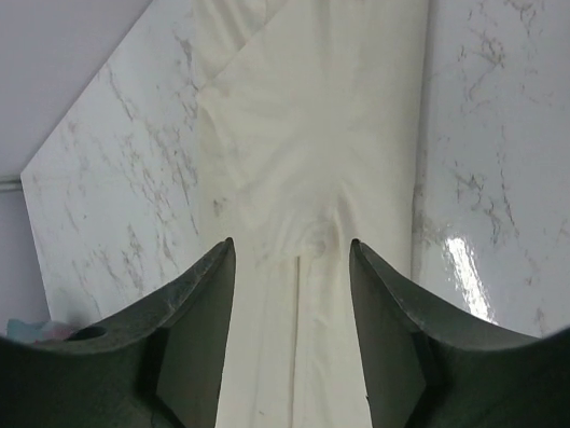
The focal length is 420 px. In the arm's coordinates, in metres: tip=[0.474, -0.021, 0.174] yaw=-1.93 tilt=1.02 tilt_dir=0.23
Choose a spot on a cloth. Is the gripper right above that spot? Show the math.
Cloth: at (311, 19)
Where the gripper would land: (461, 210)
Gap right in the image ≈ -0.118 m
Gap up in the image ≈ 0.141 m
Image right, in the arm's axes = (cos(yaw), sin(yaw)) = (cos(-1.93), sin(-1.93)) = (-0.352, -0.936)
Image up, in the arm's axes = (-sin(yaw), cos(yaw)) = (0.936, -0.352)
Move = gap right × image right + gap up × image up = -0.118 × (-0.352, -0.936) + 0.141 × (0.936, -0.352) = (0.174, 0.061) m
Target = tip + move = (0.474, -0.021) + (0.174, 0.061) = (0.648, 0.040) m
Length of the move = √(0.174² + 0.061²) = 0.184 m
Lined up (within 0.02 m)? 0.184 ≥ 0.02, so no
